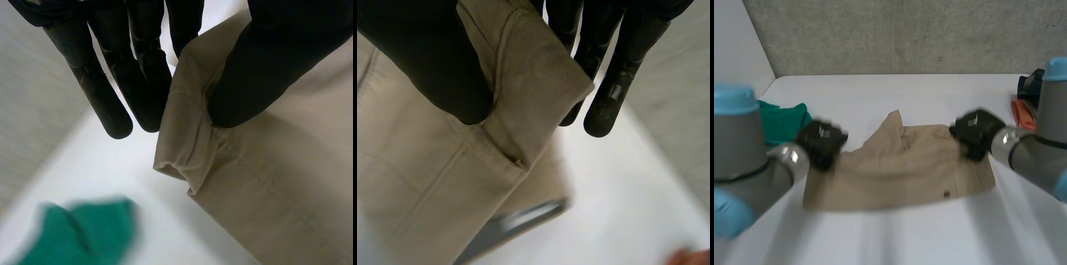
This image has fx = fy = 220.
camera range to point <657, 220>	0.370 metres.
depth reading for point <668, 81>	0.570 metres.
closer to camera (point <686, 151> vs point <645, 182>)	Point <645, 182>.
